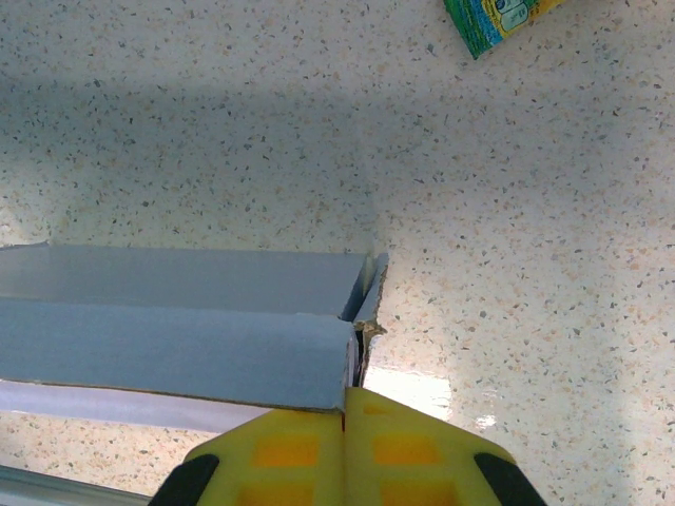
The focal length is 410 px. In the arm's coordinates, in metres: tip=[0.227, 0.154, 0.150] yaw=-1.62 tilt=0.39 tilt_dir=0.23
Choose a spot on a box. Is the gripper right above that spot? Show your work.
Box: at (197, 339)
Going straight down, the gripper lands at: (372, 297)
Gap right in the picture ≈ -0.033 m
Gap up in the picture ≈ 0.016 m (measured parallel to the ground, though from here the point appears below the landing spot)
Picture right, in the arm's axes = (cos(yaw), sin(yaw)) = (cos(-1.62), sin(-1.62)) = (-0.049, -0.999)
Picture up, in the arm's axes = (-sin(yaw), cos(yaw)) = (0.999, -0.049)
Move = gap right * picture right + gap up * picture up = -0.033 * (-0.049, -0.999) + 0.016 * (0.999, -0.049) = (0.018, 0.032) m
New position = tip + move = (0.227, 0.154) + (0.018, 0.032) = (0.245, 0.186) m
Length of the move = sqrt(0.018^2 + 0.032^2) = 0.037 m
Lined up (within 0.02 m)? 0.037 >= 0.02, so no
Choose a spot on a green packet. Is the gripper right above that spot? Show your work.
Green packet: at (483, 21)
Going straight down, the gripper lands at: (372, 297)
Gap right in the picture ≈ 0.052 m
Gap up in the picture ≈ 0.134 m
Picture right, in the arm's axes = (cos(yaw), sin(yaw)) = (cos(-1.62), sin(-1.62)) = (-0.049, -0.999)
Picture up, in the arm's axes = (-sin(yaw), cos(yaw)) = (0.999, -0.049)
Move = gap right * picture right + gap up * picture up = 0.052 * (-0.049, -0.999) + 0.134 * (0.999, -0.049) = (0.131, -0.059) m
New position = tip + move = (0.227, 0.154) + (0.131, -0.059) = (0.358, 0.095) m
Length of the move = sqrt(0.131^2 + (-0.059)^2) = 0.144 m
Lined up (within 0.02 m)? 0.144 >= 0.02, so no
